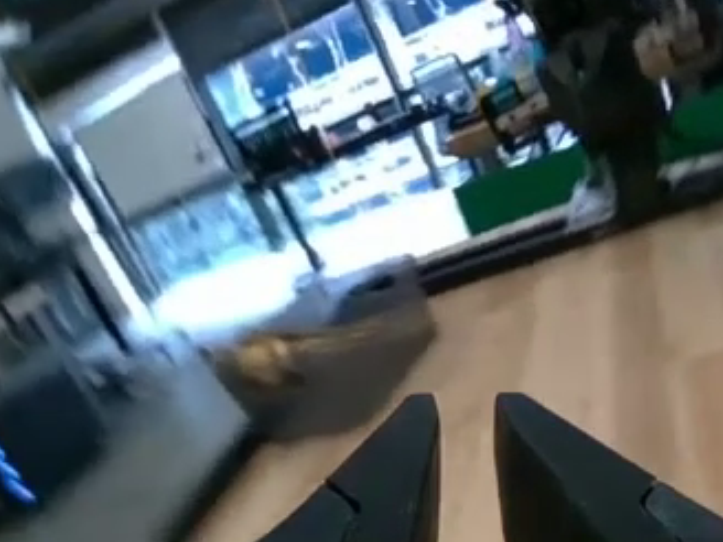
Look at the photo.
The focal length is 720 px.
Q1. From this vantage point, how far off is the spot at pixel 192,84?
A1. Estimated at 4.6 meters.

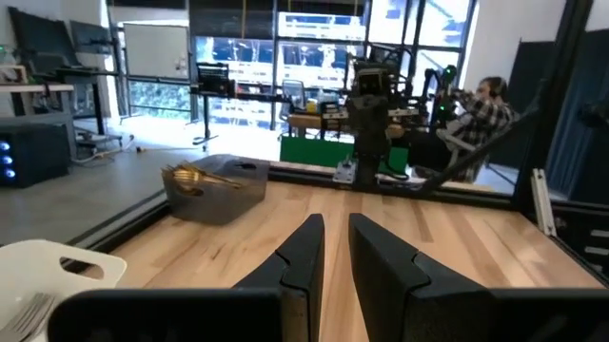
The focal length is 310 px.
Q2. From this vantage point, how far off is the spot at pixel 171,169?
A2. Estimated at 0.6 meters.

